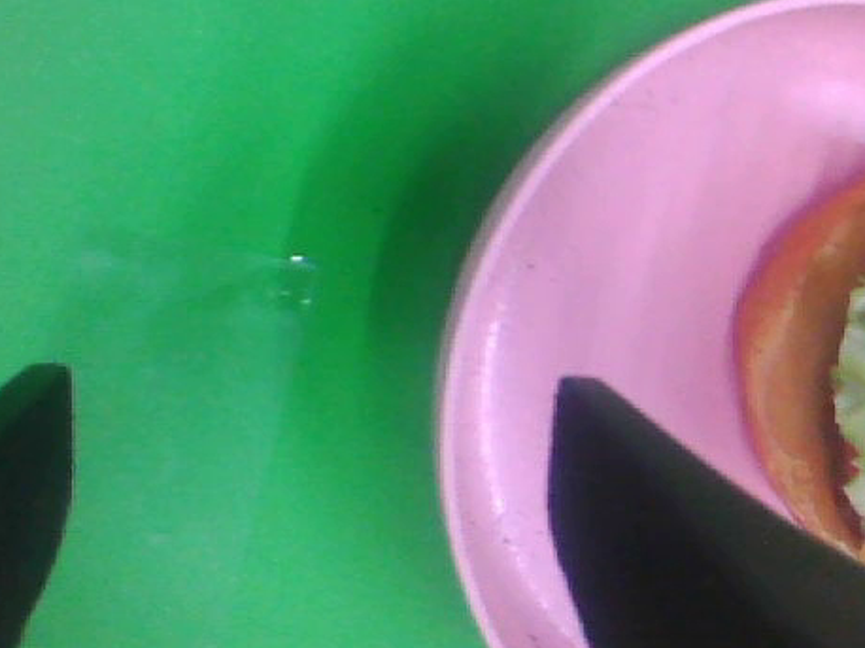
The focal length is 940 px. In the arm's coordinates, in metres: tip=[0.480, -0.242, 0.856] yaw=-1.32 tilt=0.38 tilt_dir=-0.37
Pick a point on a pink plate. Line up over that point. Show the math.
Pink plate: pixel (622, 237)
Spot straight below the gripper: (222, 311)
Offset right in the image ≈ 0.094 m
Offset up in the image ≈ 0.015 m
Image right, in the arm's axes = (cos(yaw), sin(yaw)) = (cos(-1.32), sin(-1.32)) = (0.248, -0.969)
Image up, in the arm's axes = (-sin(yaw), cos(yaw)) = (0.969, 0.248)
Move = offset right × image right + offset up × image up = 0.094 × (0.248, -0.969) + 0.015 × (0.969, 0.248) = (0.038, -0.087) m
Target = tip + move = (0.480, -0.242) + (0.038, -0.087) = (0.518, -0.329) m
Distance to move = √(0.038² + (-0.087)²) = 0.095 m
Lined up before the move (within 0.02 m)? 0.095 ≥ 0.02, so no
